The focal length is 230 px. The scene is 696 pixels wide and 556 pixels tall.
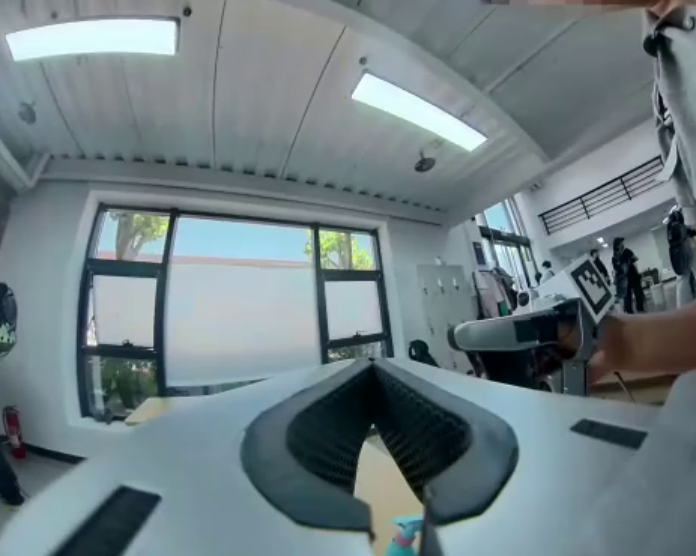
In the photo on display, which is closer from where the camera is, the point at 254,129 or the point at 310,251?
the point at 254,129

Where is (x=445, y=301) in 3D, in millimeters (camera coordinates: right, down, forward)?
(1171, 301, 2601)

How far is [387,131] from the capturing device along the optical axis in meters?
1.777

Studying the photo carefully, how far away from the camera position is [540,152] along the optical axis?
173.1 centimetres

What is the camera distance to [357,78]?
124.9 cm

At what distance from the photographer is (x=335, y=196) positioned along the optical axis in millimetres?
2686

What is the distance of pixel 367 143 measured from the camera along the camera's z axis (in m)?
1.929

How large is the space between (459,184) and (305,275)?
7.861 feet

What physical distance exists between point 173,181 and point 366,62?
207.7cm

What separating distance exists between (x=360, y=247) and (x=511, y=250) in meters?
4.823

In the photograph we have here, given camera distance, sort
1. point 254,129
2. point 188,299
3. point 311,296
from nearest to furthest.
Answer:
point 254,129 < point 188,299 < point 311,296

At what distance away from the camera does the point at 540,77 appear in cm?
103.0

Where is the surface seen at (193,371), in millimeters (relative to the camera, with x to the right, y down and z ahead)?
(-1575, 988, 2058)

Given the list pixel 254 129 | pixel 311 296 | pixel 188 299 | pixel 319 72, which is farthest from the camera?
pixel 311 296

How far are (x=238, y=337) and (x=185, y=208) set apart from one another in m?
1.529

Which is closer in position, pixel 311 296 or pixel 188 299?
pixel 188 299

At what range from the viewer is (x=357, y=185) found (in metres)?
2.646

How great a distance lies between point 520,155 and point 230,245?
3.639m

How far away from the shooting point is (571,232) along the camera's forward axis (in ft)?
17.560

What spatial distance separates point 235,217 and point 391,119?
6.649ft

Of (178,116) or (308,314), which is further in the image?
(308,314)

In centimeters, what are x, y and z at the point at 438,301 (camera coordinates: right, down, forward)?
(105.5, 29.1, 255.6)

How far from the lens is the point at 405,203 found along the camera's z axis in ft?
10.532
